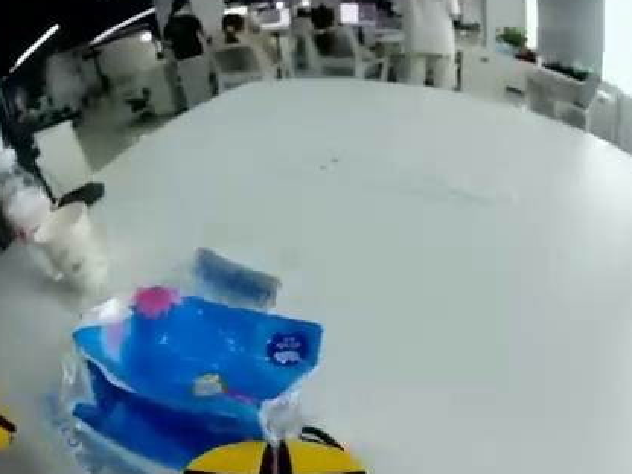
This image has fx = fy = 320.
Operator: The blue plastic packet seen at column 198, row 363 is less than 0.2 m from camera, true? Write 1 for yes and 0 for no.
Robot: 1
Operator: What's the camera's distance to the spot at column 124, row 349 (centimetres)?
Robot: 12.8 cm
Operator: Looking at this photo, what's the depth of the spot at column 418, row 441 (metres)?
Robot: 0.165 m
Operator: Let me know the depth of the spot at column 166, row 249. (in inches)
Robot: 12.9 in
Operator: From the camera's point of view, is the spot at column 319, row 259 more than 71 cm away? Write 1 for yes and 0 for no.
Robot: 0
